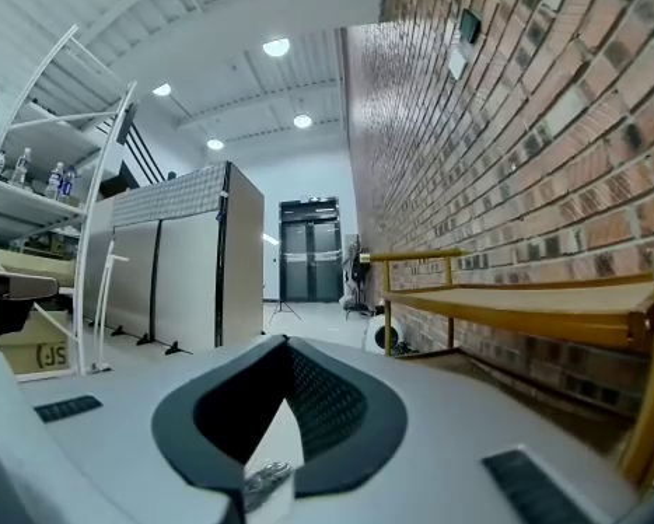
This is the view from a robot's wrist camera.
> For this image, determine the depth of point (392, 236). A rough figure will do. Reply in plain English.
Relative to the camera, point (392, 236) sits at a depth of 2.0 m.
> Need the farther of point (188, 310) and point (269, 208) from the camera. Reply in plain English.
Of point (188, 310) and point (269, 208), the more distant from the viewpoint is point (269, 208).
> How far off is point (182, 209) from whoever took this picture? A rough figure will do. Reply in plain English.
The camera is separated from point (182, 209) by 1.7 m.
> Checking: how far is point (182, 209) from point (188, 310)? A rough figure will do. Reply in plain English.
Measured point to point, point (182, 209) and point (188, 310) are 1.0 m apart.
> Is point (129, 198) further away from the camera than point (220, 336)? (Y/N)
Y
> Depth of point (196, 233) from the viewer? A rough figure will do. Reply in plain English.
The z-distance from the camera to point (196, 233) is 1.6 m.
